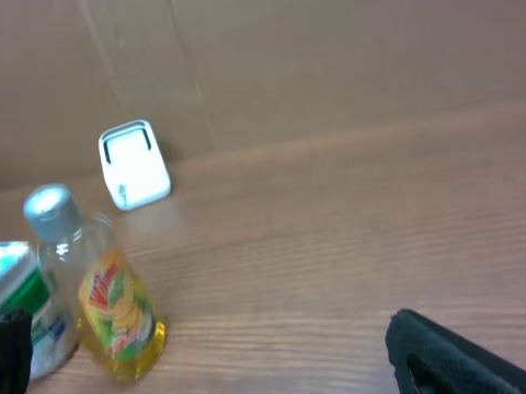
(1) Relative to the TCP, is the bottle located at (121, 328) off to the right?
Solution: No
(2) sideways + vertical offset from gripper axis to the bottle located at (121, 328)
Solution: Left: 75 mm; down: 132 mm
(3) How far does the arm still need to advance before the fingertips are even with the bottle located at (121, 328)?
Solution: ~129 mm
